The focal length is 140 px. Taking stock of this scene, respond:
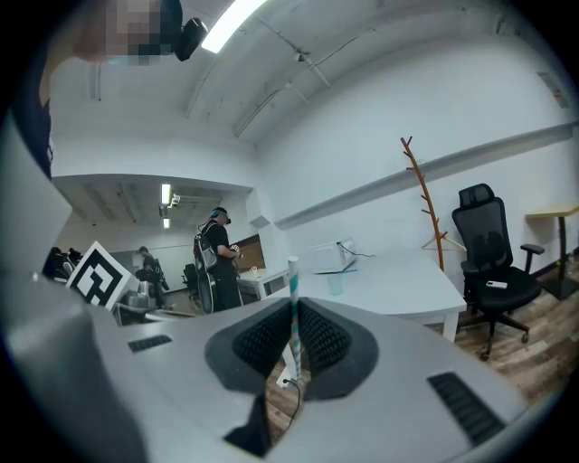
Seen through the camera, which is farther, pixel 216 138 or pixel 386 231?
pixel 216 138

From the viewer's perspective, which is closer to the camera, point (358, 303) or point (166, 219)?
point (358, 303)

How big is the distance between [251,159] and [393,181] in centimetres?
223.4

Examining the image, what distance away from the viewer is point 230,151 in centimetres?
195.3

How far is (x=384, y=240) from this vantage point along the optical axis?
1279mm

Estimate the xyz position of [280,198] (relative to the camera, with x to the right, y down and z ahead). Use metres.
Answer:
(-0.184, -0.478, 2.040)

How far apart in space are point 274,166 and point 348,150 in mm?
1201

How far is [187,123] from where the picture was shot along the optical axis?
1.436 meters

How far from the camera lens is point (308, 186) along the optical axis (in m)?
1.704

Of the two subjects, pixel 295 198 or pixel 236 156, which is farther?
pixel 236 156

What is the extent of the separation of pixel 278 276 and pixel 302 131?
6.685 feet

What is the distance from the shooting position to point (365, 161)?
1227 millimetres

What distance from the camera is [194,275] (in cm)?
366.9

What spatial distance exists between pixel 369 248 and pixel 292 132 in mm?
1934

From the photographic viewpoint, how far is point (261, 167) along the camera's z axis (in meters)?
2.315

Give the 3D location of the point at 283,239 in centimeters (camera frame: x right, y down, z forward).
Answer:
(-15.5, 15.5, 223.8)

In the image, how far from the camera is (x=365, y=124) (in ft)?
3.841

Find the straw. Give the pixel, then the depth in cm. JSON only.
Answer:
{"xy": [292, 288], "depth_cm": 9.8}
